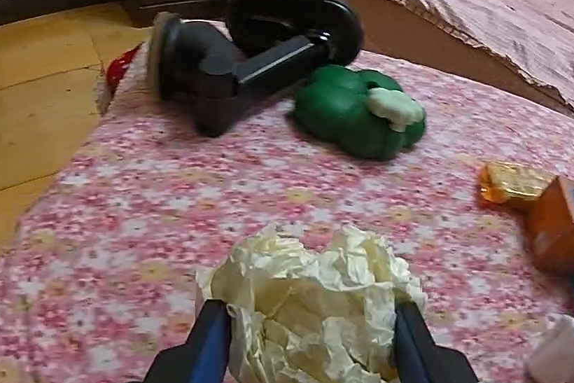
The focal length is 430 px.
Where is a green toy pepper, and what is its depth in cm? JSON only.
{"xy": [362, 112], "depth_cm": 26.8}
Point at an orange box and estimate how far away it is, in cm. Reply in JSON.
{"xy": [572, 223], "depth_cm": 21.3}
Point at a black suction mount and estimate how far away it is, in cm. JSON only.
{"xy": [311, 43], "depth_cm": 28.9}
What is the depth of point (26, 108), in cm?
105.4
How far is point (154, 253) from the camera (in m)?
0.19
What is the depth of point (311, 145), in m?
0.28
